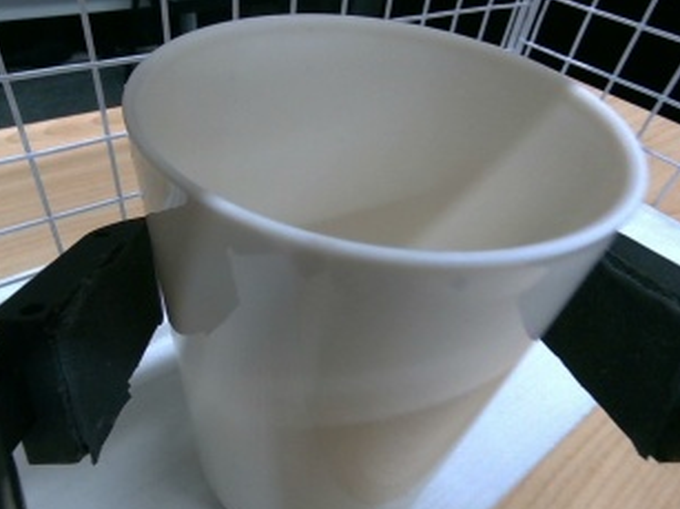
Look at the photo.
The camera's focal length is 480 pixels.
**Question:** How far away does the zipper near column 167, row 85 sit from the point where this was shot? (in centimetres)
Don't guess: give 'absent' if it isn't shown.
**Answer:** absent

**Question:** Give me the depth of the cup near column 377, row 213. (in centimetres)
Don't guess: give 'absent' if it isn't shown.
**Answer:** approximately 13.2 centimeters

